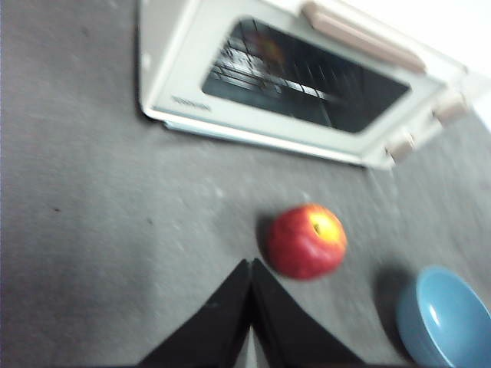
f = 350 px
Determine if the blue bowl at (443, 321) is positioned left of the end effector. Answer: No.
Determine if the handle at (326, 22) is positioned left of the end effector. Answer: No.
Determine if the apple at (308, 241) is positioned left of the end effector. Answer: No.
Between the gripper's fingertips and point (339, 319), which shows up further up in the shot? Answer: The gripper's fingertips.
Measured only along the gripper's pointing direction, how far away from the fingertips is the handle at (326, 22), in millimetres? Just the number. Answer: 185
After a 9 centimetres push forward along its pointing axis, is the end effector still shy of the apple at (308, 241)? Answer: Yes.
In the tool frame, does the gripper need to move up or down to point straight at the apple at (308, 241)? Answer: down
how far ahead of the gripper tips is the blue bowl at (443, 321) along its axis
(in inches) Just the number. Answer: 9.0
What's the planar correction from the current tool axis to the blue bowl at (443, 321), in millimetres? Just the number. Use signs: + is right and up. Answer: 228, -228
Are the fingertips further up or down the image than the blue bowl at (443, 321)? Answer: Up.
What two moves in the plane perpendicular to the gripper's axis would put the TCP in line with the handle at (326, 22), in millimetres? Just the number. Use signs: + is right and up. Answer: 56, 93
